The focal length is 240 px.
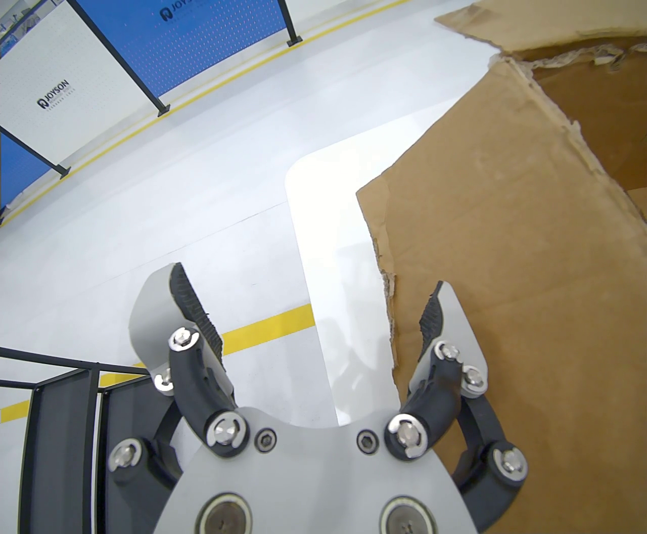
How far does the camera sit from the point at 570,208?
0.260 ft

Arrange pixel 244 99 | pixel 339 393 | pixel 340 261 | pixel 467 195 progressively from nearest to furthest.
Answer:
pixel 467 195, pixel 339 393, pixel 340 261, pixel 244 99

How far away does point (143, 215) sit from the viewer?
1606 millimetres

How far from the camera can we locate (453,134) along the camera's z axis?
134 millimetres

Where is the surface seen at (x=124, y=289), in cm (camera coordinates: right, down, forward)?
(-109.2, 9.3, 135.4)

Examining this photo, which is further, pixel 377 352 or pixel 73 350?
pixel 73 350

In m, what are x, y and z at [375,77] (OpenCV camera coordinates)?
(0.396, -1.275, 1.520)

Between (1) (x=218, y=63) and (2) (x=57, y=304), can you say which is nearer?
(2) (x=57, y=304)

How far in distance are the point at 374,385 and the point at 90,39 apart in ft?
10.361

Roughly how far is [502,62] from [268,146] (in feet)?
5.275

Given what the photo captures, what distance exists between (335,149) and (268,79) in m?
2.133

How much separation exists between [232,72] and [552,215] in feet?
9.560

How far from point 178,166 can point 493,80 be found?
206.5cm

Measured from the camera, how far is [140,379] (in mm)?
945

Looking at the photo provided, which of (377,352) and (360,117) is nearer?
(377,352)

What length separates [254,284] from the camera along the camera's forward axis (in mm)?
1146

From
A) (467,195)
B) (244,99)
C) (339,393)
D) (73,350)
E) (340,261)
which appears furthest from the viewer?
(244,99)

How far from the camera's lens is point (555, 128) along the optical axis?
10.1 cm

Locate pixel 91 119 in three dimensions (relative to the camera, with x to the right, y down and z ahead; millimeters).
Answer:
(-2207, -1520, 2207)

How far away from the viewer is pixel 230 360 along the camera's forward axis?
104.3 centimetres

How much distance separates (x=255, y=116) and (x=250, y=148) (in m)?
0.358

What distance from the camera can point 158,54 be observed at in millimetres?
1956

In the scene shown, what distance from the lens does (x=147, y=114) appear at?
231.9cm
